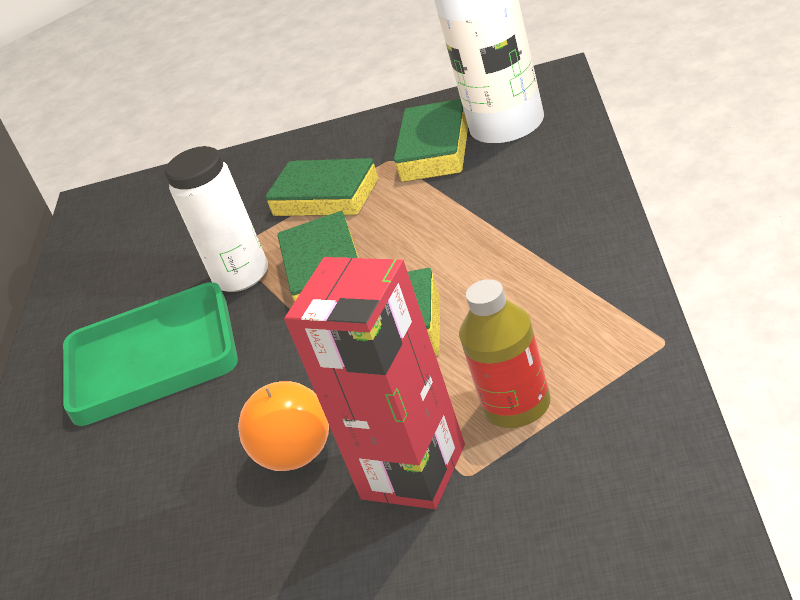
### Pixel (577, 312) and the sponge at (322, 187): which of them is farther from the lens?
The sponge at (322, 187).

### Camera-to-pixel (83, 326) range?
4.3 feet.

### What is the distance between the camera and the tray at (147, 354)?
4.1 feet.

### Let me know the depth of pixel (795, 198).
7.1 feet.

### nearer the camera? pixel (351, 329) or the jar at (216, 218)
Pixel (351, 329).

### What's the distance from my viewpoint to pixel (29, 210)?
5.0 feet.

